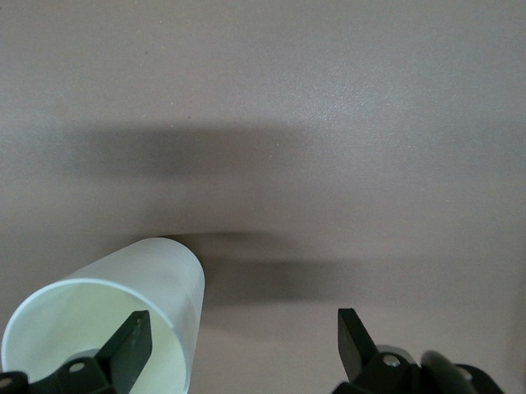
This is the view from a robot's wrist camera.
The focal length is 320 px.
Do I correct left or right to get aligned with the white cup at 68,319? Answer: Left
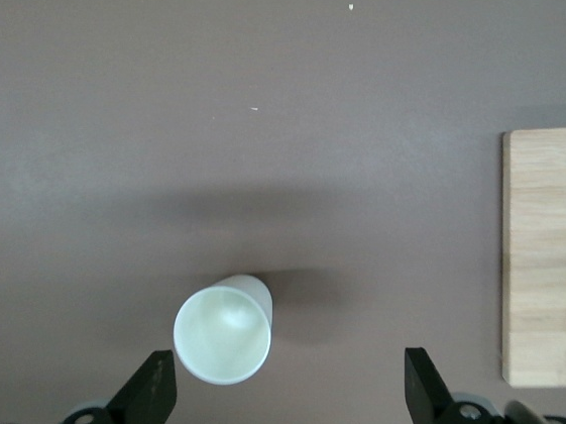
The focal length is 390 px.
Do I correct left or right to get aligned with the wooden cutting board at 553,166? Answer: Right
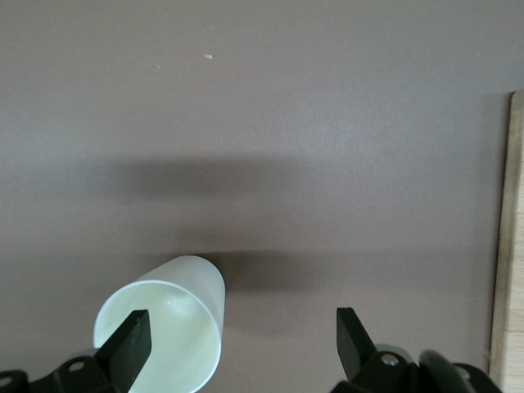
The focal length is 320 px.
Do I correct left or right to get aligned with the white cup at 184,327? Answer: Left
